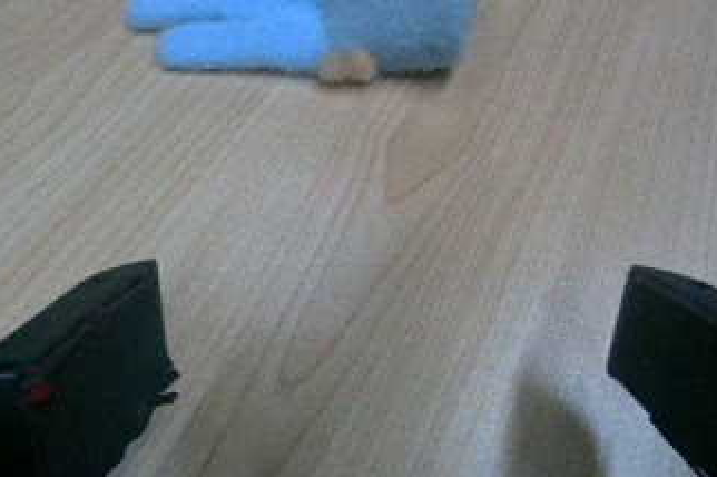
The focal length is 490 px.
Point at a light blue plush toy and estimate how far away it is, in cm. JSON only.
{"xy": [344, 39], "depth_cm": 15.6}
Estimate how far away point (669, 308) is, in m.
0.07
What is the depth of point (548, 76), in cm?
16.3
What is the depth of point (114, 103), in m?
0.16
